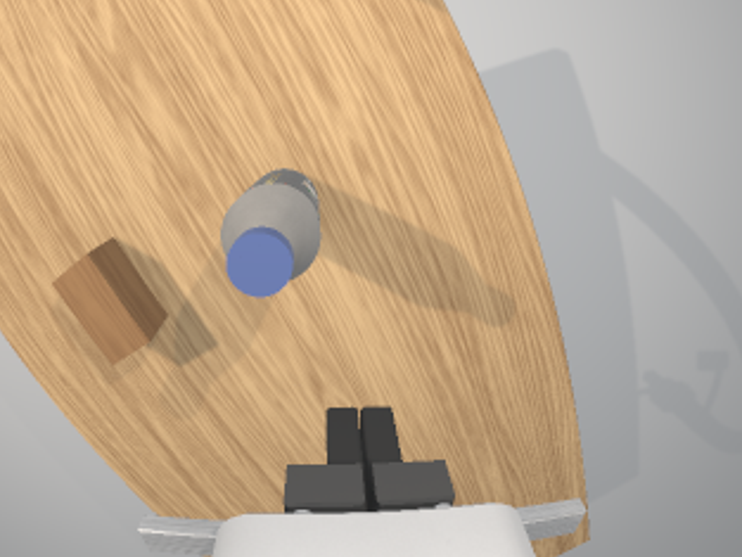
gripper translation to the bottle = 3.9 cm left, 4.3 cm up, 6.6 cm forward
TCP vertical move in camera frame for point x=458, y=84 = Up
Vertical direction from the tool axis to point x=375, y=114 in wrist view = Up
end effector tip to the block distance = 26.6 cm
fingertips to point x=152, y=413 = 36.1 cm
L/R offset from the jaws to point x=375, y=114 = 3.0 cm right
sensor-to-point x=375, y=114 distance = 32.5 cm
point x=458, y=84 left-right offset from the jaws = 10.0 cm right
